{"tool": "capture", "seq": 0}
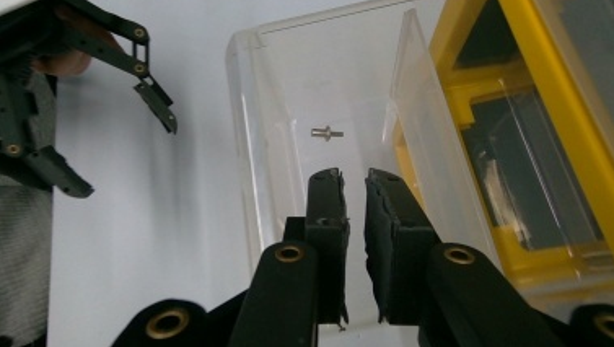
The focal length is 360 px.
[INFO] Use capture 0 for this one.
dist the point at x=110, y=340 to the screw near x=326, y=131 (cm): 26.0
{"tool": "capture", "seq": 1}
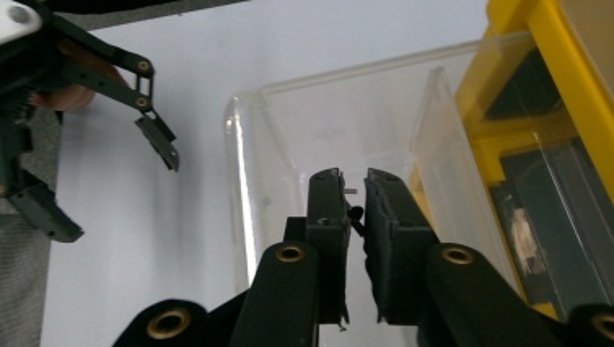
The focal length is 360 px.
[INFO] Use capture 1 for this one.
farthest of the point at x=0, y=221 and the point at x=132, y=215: point at x=0, y=221
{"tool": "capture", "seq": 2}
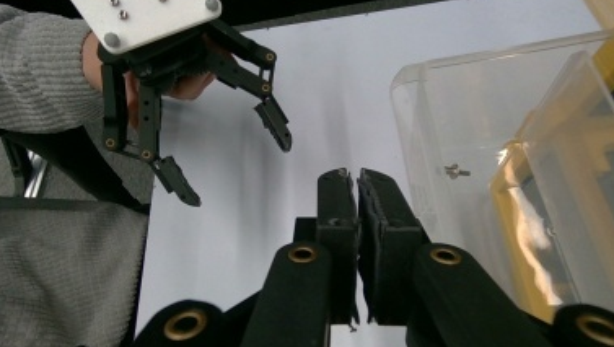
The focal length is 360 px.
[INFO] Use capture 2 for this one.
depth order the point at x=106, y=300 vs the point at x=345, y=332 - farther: point at x=106, y=300
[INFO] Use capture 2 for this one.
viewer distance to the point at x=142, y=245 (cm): 43.7
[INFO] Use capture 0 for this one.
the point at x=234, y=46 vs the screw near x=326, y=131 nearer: point at x=234, y=46
